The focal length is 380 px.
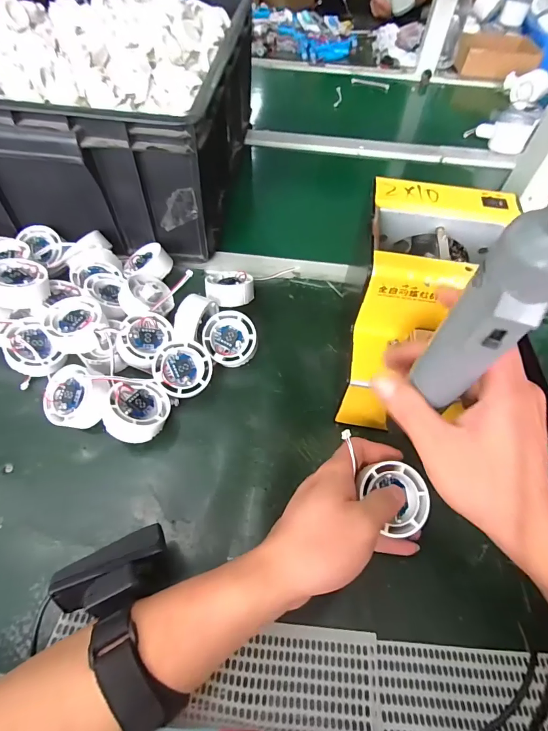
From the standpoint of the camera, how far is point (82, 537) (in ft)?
0.977

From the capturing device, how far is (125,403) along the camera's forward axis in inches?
12.94

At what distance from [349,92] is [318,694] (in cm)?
107.5

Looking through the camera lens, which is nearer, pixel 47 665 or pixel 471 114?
pixel 47 665

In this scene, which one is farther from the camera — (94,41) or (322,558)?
(94,41)

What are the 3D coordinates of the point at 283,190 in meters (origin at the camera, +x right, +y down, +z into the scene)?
(0.030, -0.548, 1.178)

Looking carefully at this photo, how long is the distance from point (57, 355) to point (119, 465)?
0.430 ft

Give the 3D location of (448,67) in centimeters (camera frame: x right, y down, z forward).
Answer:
(39.9, -68.3, 86.2)

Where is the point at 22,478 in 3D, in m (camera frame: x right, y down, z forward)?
(-0.216, 0.098, 0.323)

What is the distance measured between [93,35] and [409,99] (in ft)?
2.327

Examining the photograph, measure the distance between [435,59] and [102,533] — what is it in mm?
1073

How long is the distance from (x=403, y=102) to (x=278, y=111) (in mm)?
295

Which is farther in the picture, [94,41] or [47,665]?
[94,41]

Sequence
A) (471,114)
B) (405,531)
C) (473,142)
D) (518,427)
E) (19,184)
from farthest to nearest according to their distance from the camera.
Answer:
(471,114), (473,142), (19,184), (405,531), (518,427)

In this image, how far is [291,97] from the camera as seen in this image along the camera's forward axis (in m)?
0.868

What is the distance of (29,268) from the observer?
385mm

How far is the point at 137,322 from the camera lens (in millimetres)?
379

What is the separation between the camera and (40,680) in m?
0.203

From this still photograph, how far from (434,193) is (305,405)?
8.66 inches

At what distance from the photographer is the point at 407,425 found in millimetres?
228

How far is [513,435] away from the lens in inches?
7.90

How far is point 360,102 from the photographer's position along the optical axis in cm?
89.7

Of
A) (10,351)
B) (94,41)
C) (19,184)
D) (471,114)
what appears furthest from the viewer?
(471,114)
